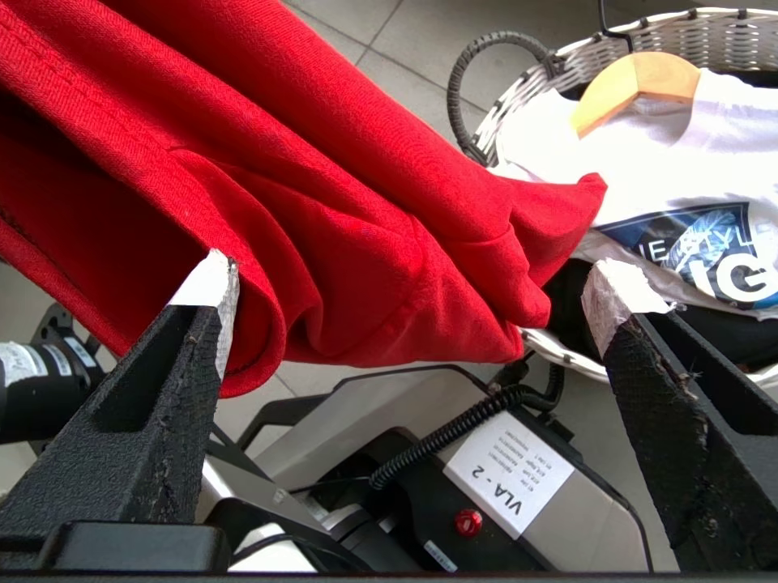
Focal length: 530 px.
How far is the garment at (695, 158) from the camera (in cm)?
46.6
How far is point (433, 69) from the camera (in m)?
0.972
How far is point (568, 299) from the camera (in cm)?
51.5
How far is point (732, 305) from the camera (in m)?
0.423
